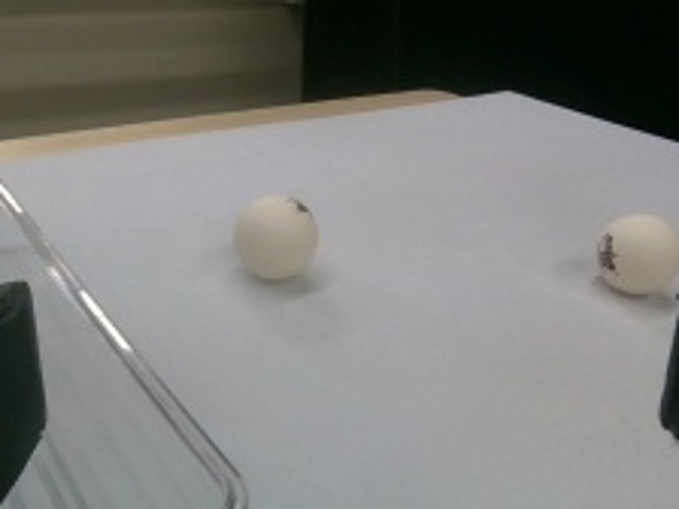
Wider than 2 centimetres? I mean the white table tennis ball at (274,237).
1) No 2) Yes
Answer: 2)
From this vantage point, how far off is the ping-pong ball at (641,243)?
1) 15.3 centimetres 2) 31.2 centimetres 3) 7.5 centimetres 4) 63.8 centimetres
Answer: 2)
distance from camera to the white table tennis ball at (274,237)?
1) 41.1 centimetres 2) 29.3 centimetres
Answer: 2)
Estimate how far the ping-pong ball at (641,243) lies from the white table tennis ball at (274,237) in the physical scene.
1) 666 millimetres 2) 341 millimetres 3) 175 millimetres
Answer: 3)
